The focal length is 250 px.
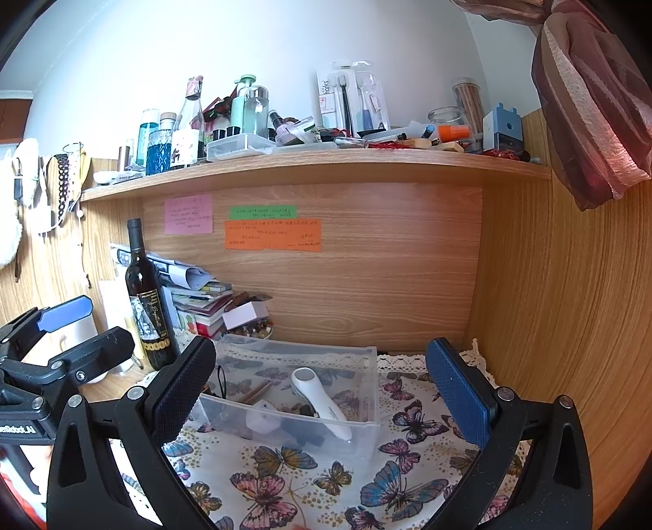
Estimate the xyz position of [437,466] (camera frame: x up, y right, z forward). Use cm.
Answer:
(-23.5, 14.1, 20.9)

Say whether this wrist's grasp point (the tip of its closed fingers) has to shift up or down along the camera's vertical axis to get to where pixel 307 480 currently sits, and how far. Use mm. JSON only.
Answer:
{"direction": "down", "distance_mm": 200}

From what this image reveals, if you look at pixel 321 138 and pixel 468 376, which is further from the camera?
pixel 321 138

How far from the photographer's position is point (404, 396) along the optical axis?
1.144 ft

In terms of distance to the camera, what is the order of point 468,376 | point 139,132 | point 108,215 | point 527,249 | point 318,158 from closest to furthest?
point 468,376 → point 318,158 → point 527,249 → point 139,132 → point 108,215

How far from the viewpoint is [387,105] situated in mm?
400

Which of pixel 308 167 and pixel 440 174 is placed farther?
pixel 440 174

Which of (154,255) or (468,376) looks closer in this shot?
(468,376)

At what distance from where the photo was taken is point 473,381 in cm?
7.1

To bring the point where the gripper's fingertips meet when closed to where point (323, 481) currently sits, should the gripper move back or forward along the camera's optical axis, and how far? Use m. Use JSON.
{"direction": "forward", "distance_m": 0.082}

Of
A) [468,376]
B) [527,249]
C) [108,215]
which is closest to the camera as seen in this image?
[468,376]

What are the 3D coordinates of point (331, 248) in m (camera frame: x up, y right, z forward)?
(0.043, 0.021, 0.475)

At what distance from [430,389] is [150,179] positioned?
20.77 inches

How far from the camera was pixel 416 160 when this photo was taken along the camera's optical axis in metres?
0.217

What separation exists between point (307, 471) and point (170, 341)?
1.122ft

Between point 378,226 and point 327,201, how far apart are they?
0.105 metres

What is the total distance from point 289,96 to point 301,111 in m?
0.048

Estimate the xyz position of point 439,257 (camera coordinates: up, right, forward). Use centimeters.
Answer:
(2.6, 22.6, 44.0)

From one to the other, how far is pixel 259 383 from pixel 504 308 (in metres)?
0.418

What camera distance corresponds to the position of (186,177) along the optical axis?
10.32 inches

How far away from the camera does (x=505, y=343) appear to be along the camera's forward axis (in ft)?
0.966

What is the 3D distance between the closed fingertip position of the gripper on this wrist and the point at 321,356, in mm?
335

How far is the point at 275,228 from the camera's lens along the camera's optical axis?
1.584 ft

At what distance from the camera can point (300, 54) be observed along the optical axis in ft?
1.294

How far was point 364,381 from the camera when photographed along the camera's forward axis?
393 mm

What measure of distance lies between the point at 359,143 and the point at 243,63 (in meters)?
0.444

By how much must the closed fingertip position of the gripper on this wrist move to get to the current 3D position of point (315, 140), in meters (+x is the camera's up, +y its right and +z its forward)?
(0.174, -0.006, 0.112)
